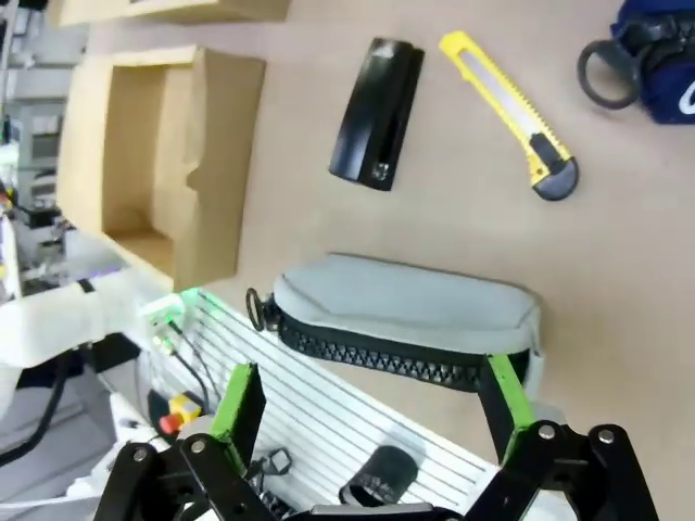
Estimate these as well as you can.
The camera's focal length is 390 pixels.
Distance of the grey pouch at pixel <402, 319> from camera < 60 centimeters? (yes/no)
Yes.
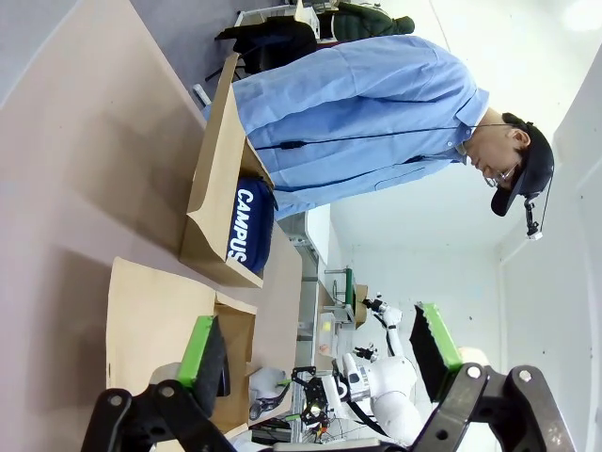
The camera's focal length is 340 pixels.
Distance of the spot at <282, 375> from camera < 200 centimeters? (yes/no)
Yes.
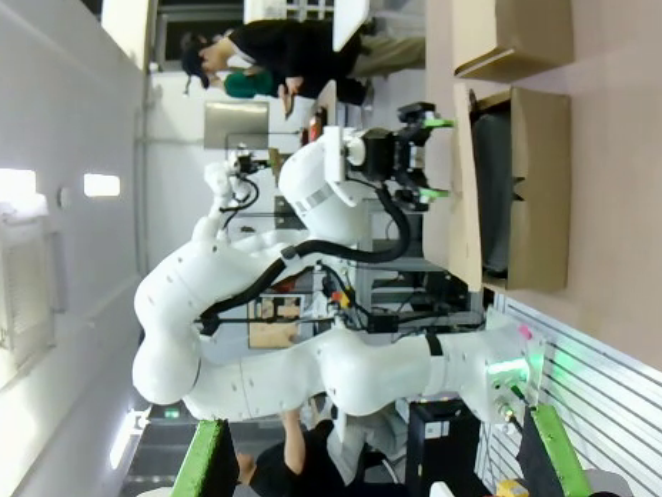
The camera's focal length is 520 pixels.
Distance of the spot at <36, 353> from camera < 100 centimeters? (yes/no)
No.
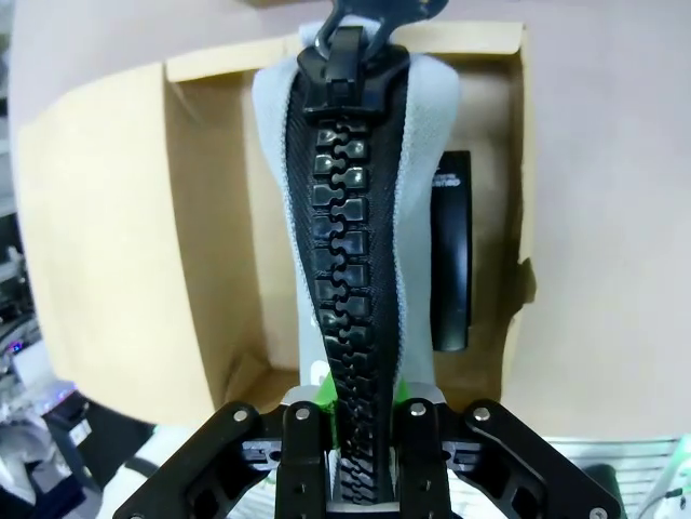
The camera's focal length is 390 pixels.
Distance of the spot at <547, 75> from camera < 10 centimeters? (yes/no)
No.
